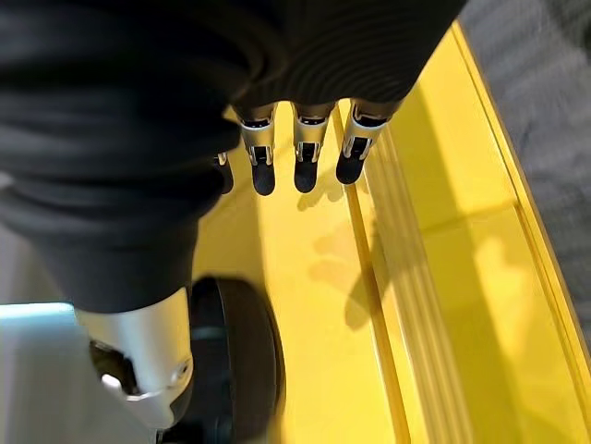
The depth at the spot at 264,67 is 0.06 metres.
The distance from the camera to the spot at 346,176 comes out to 0.16 metres.
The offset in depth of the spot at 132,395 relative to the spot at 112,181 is 0.03 metres.
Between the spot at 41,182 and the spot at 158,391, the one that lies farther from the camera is the spot at 158,391.
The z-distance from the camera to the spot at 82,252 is 0.05 metres.
